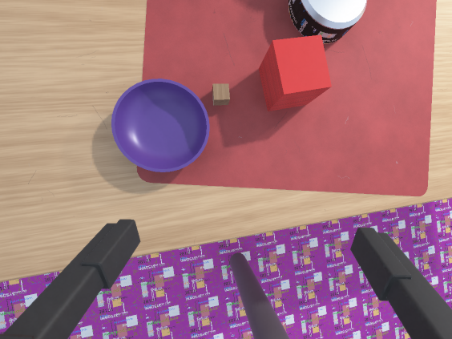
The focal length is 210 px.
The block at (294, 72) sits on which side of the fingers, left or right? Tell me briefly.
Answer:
Relative to my fingers, the block at (294, 72) is on my right.
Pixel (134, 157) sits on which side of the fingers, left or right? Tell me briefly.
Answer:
Relative to my fingers, pixel (134, 157) is on my left.
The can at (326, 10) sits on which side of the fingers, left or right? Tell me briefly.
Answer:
Relative to my fingers, the can at (326, 10) is on my right.
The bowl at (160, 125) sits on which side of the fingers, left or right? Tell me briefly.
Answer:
Relative to my fingers, the bowl at (160, 125) is on my left.
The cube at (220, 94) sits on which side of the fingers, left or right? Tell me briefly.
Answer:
Relative to my fingers, the cube at (220, 94) is on my left.
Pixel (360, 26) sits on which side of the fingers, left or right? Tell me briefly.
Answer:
Relative to my fingers, pixel (360, 26) is on my right.
